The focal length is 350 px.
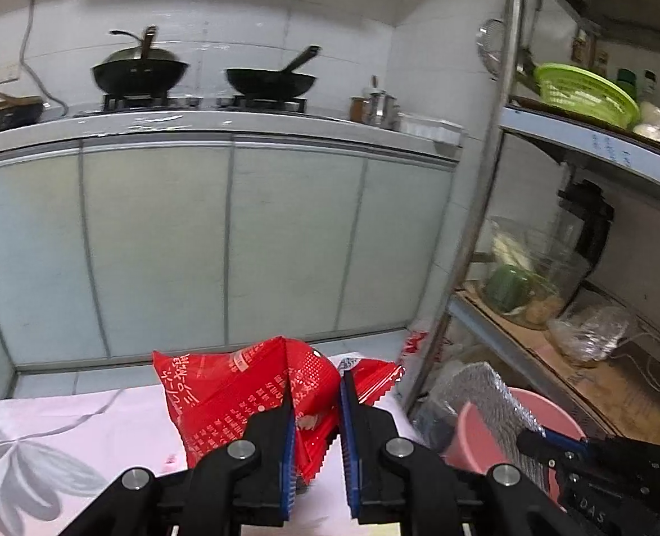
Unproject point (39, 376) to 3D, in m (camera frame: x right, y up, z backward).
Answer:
(-0.966, -0.337, -0.810)

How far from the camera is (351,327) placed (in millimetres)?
1290

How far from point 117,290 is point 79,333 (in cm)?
20.4

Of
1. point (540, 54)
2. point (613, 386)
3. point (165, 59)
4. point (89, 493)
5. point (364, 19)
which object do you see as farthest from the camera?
point (364, 19)

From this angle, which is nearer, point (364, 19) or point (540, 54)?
point (540, 54)

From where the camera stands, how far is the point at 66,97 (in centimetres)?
95.1

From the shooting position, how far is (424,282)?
1344mm

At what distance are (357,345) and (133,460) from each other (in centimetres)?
108.1

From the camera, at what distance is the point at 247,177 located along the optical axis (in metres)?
0.884

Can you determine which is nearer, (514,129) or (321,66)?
(514,129)

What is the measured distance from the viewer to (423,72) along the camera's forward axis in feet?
4.108

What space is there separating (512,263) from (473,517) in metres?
0.632

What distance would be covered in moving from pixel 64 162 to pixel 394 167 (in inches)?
37.25

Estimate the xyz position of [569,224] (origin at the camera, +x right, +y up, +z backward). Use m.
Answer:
(0.545, 0.111, -0.651)

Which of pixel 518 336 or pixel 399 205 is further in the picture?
pixel 399 205

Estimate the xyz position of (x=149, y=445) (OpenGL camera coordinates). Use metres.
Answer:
(-0.189, -0.181, -0.291)

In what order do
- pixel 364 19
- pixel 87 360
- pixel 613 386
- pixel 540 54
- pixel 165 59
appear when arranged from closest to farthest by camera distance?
pixel 613 386 < pixel 540 54 < pixel 165 59 < pixel 87 360 < pixel 364 19

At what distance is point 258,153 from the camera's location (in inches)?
34.19

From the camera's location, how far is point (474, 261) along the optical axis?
0.677m

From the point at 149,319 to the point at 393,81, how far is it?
140.2 cm

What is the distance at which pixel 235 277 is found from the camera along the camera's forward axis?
3.281ft

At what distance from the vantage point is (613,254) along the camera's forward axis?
66.9 centimetres

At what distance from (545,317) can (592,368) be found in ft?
0.459
